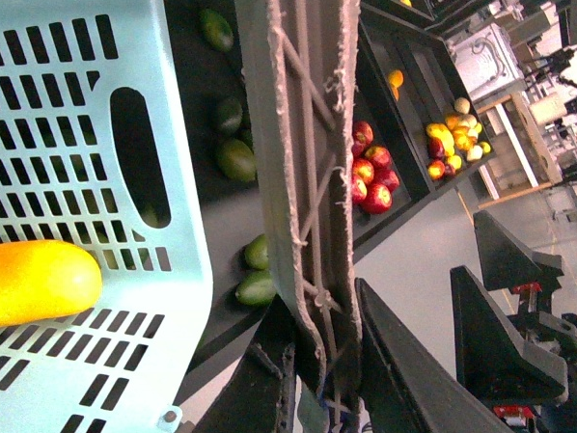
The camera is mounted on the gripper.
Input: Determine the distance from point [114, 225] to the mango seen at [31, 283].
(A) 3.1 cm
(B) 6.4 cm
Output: B
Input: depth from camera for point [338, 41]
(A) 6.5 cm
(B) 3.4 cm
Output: A
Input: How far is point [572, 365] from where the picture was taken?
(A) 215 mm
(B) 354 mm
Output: A
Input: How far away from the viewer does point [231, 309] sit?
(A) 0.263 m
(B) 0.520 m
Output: B
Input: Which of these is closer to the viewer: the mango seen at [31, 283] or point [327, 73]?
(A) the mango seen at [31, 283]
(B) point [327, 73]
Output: B
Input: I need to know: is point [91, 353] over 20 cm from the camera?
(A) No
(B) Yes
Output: B
